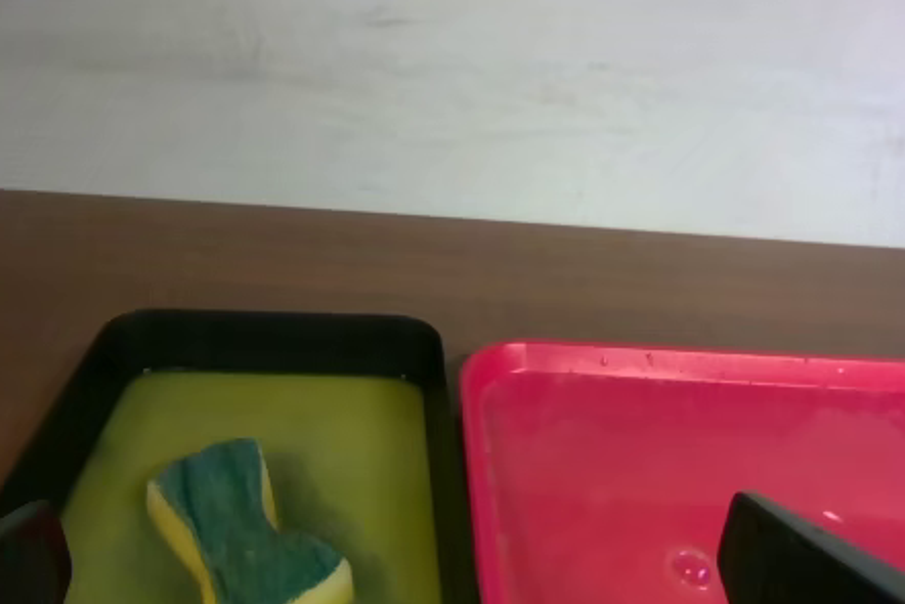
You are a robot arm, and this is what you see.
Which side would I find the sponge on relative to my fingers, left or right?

left

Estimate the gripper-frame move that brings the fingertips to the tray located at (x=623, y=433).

right: 0.125m; down: 0.158m; forward: 0.229m

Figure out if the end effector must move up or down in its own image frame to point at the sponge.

down

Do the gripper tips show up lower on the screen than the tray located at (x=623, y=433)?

yes

